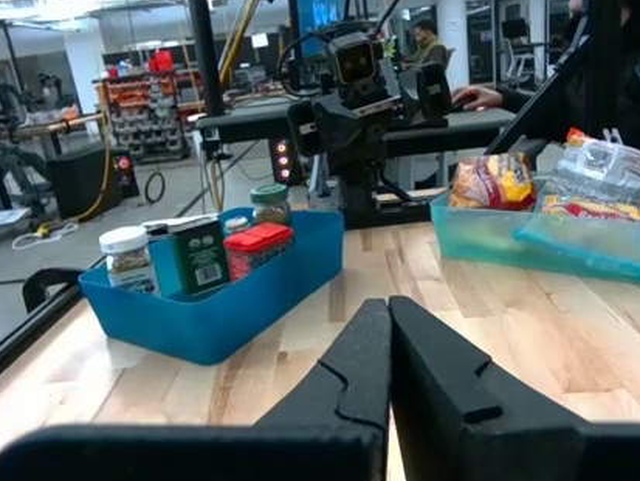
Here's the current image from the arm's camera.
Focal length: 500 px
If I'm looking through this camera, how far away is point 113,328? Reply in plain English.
The estimated depth of point 113,328 from the camera is 52.0 cm.
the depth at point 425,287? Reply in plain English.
Relative to the camera, point 425,287 sits at a depth of 55.3 cm.
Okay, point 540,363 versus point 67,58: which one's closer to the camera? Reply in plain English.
Comparing how far point 540,363 and point 67,58 are from the camera, the nearer is point 540,363.
